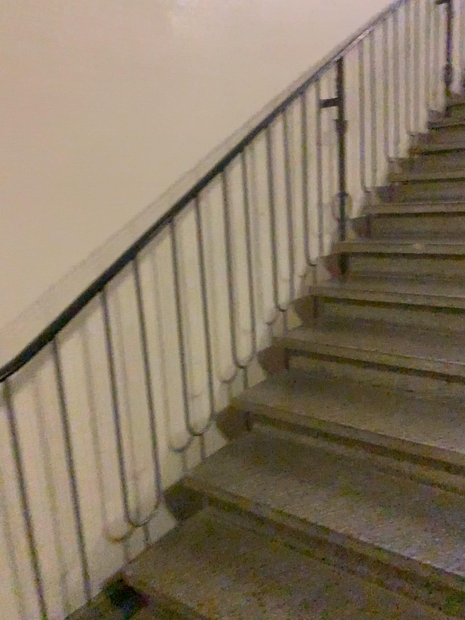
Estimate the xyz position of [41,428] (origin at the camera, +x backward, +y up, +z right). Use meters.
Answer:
(-1.59, -0.39, -0.59)

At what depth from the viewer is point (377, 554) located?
1.44 meters

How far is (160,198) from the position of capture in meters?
1.88

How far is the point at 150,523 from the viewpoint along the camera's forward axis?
6.21ft

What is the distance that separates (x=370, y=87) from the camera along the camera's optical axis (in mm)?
2998

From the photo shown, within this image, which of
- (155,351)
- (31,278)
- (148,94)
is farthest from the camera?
(155,351)

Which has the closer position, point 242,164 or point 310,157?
point 242,164

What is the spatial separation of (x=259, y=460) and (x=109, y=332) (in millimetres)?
698

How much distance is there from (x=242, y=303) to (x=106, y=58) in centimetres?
111

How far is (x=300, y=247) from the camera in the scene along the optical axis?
8.57ft

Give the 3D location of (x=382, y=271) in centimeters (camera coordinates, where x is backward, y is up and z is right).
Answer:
(-250, 15, 73)

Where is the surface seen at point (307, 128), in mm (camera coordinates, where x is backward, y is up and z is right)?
(-2549, 864, 376)

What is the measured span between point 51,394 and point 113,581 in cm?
68

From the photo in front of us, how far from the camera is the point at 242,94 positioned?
2170mm

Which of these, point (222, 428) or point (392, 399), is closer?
point (392, 399)

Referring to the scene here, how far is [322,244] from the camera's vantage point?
2.77 meters

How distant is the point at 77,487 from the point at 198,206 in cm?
111

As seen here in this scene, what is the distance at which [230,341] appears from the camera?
226 cm

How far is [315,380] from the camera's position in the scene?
2.11 meters

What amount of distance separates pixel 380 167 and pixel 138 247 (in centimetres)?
196

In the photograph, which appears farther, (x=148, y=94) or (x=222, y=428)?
(x=222, y=428)

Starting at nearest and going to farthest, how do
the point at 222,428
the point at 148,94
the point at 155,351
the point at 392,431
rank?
the point at 392,431
the point at 148,94
the point at 155,351
the point at 222,428

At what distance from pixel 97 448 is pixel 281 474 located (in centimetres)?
64
